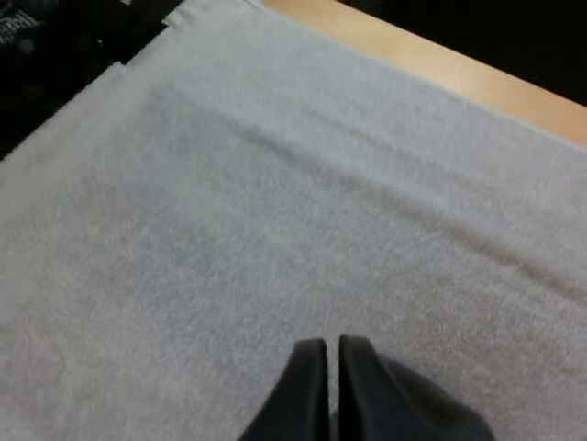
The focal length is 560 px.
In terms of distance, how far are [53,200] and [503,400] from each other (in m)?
0.362

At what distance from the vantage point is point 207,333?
1.288 feet

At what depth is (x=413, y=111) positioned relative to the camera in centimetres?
47.1

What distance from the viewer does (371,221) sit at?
0.423m

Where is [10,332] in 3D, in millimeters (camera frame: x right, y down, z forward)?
(-208, 74, 404)

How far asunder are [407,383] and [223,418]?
0.127 metres

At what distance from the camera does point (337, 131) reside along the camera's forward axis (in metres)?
0.458

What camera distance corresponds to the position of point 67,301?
16.20 inches

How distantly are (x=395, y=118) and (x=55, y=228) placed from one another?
28.6 cm

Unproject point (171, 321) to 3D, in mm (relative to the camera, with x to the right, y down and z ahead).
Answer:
(-92, 65, 397)

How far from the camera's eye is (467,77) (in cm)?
48.8

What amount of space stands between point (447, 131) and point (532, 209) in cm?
9.2

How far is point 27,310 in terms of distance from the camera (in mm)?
410

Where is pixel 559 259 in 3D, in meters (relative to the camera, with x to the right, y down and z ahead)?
(0.191, 0.022, 0.414)

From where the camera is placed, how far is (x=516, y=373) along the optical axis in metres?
0.383

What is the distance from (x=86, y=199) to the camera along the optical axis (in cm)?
44.3

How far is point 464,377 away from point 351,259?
0.111 meters

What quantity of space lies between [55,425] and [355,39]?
0.397 metres
